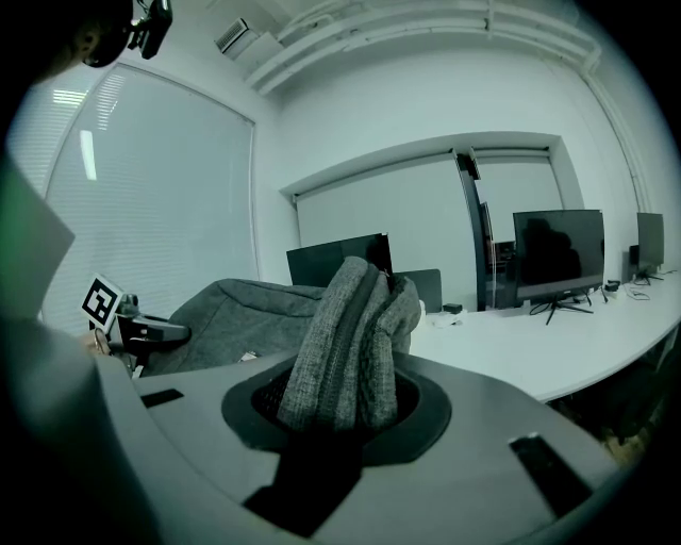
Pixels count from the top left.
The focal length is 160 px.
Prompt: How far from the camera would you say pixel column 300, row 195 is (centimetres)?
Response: 130.7

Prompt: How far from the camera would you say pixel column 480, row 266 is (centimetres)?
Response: 82.6

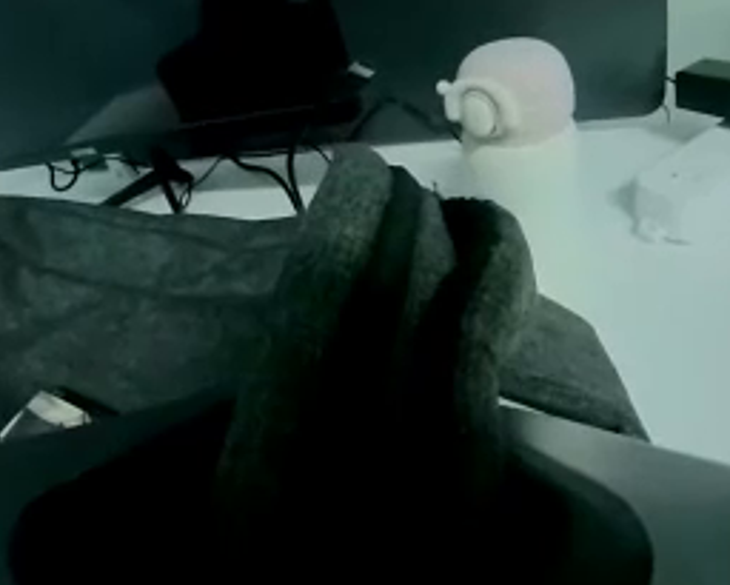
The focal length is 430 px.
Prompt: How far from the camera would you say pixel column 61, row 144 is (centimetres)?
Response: 37.7

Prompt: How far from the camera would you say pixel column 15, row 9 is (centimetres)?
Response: 25.4

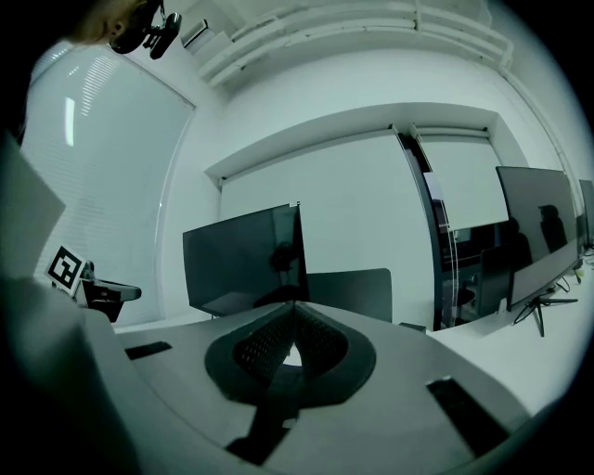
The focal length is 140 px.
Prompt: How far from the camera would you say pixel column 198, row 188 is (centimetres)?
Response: 87.4

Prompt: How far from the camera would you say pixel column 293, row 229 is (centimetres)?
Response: 35.6

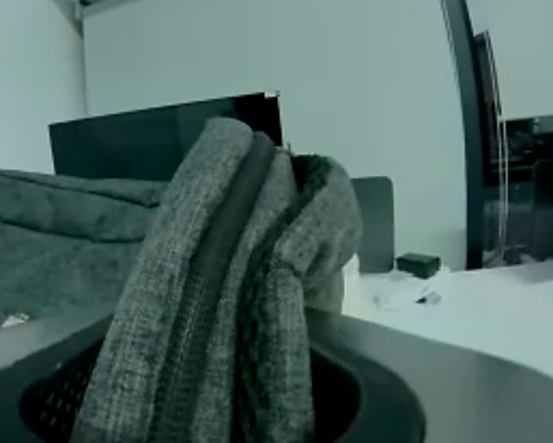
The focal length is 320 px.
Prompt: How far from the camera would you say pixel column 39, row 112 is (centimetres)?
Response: 85.4

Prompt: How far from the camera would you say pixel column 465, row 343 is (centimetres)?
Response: 52.3

